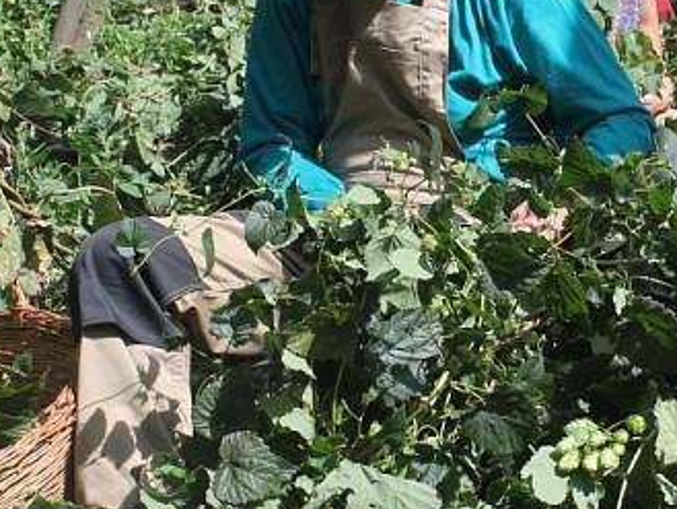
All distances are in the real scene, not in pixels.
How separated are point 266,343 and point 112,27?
326 centimetres

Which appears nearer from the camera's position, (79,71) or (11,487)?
(11,487)

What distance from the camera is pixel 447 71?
3.15m

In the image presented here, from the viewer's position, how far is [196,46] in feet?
15.4

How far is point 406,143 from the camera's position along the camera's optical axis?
10.5ft

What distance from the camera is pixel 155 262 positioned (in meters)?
2.89

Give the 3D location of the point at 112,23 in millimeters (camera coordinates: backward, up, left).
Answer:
(-5672, 738, 722)

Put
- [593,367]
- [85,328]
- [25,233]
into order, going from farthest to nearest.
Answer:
[25,233] → [85,328] → [593,367]

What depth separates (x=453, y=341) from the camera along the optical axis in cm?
243

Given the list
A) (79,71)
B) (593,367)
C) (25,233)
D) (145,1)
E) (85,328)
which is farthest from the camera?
(145,1)

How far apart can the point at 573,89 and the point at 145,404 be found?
3.03 feet

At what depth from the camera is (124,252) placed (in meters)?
2.89

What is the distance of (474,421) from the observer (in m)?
2.35

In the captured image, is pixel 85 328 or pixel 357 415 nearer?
pixel 357 415

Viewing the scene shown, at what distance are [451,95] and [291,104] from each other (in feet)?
1.14

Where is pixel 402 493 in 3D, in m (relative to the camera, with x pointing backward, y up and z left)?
(-2.28, -0.31, -0.08)

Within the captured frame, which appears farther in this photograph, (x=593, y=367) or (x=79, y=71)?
(x=79, y=71)

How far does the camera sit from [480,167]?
2.93 metres

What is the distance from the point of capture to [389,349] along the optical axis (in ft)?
7.79

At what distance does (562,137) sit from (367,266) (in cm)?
92

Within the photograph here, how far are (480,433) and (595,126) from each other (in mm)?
889

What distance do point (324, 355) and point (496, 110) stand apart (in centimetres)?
86

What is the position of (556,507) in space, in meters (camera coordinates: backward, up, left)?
(-2.36, -0.34, -0.30)
